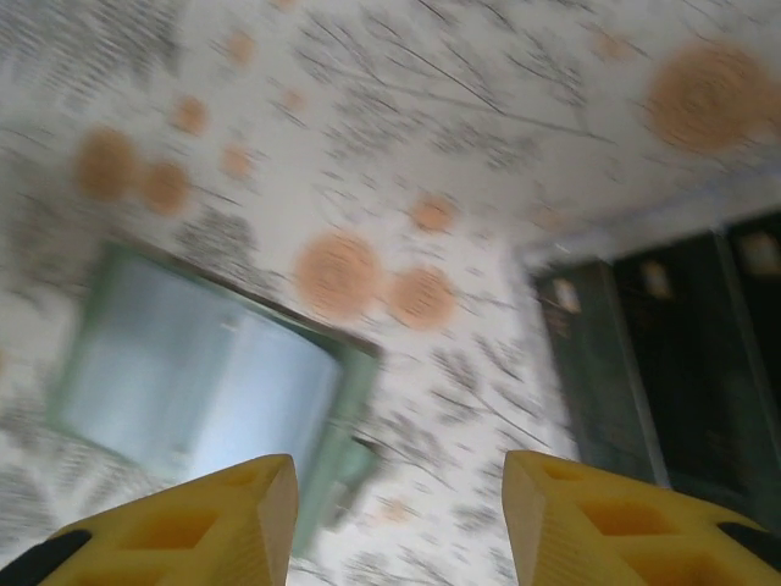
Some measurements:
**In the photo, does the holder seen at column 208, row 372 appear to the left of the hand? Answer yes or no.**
yes

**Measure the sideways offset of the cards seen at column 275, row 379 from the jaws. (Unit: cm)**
left 5.8cm

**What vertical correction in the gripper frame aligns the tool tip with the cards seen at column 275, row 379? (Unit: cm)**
down 6.3cm

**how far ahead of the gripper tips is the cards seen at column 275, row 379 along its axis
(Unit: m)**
approximately 0.122m

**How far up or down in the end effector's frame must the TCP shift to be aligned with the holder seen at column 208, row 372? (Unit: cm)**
down 6.6cm

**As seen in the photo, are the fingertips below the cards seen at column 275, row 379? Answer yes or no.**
yes

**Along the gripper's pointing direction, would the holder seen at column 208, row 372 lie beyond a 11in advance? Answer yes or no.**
no

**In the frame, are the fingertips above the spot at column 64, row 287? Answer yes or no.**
no

